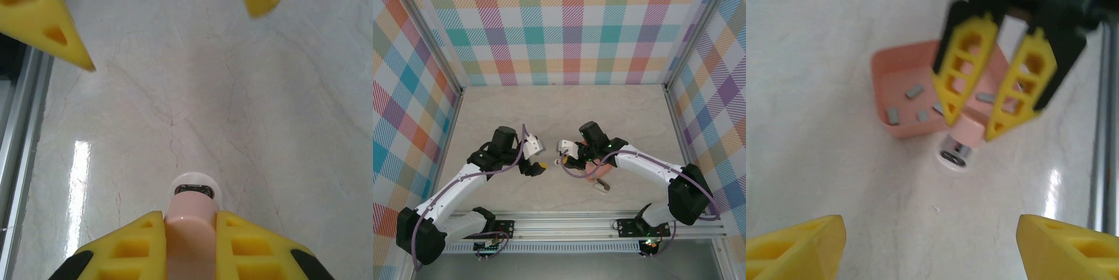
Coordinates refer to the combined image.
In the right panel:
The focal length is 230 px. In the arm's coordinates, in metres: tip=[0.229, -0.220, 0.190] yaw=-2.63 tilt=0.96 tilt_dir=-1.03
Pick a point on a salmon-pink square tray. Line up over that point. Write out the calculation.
Salmon-pink square tray: pixel (902, 49)
Where the gripper would land: (936, 251)
Gap right in the picture ≈ -0.042 m
Gap up in the picture ≈ 0.261 m
Picture right, in the arm's axes = (cos(yaw), sin(yaw)) = (cos(-2.63), sin(-2.63)) = (-0.872, -0.490)
Picture up, in the arm's axes = (-sin(yaw), cos(yaw)) = (0.490, -0.872)
Move = gap right * picture right + gap up * picture up = -0.042 * (-0.872, -0.490) + 0.261 * (0.490, -0.872) = (0.165, -0.207) m
Goal = tip + move = (0.229, -0.220) + (0.165, -0.207) = (0.394, -0.427) m
Distance to move = sqrt(0.165^2 + (-0.207)^2) = 0.265 m
Lined up before the move (within 0.02 m)? 0.265 >= 0.02, so no
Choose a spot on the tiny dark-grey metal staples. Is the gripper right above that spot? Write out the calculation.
Tiny dark-grey metal staples: pixel (915, 91)
Where the gripper would land: (936, 251)
Gap right in the picture ≈ -0.026 m
Gap up in the picture ≈ 0.211 m
Picture right, in the arm's axes = (cos(yaw), sin(yaw)) = (cos(-2.63), sin(-2.63)) = (-0.872, -0.490)
Picture up, in the arm's axes = (-sin(yaw), cos(yaw)) = (0.490, -0.872)
Move = gap right * picture right + gap up * picture up = -0.026 * (-0.872, -0.490) + 0.211 * (0.490, -0.872) = (0.126, -0.171) m
Goal = tip + move = (0.229, -0.220) + (0.126, -0.171) = (0.355, -0.391) m
Distance to move = sqrt(0.126^2 + (-0.171)^2) = 0.212 m
Lined up (within 0.02 m)? 0.212 >= 0.02, so no
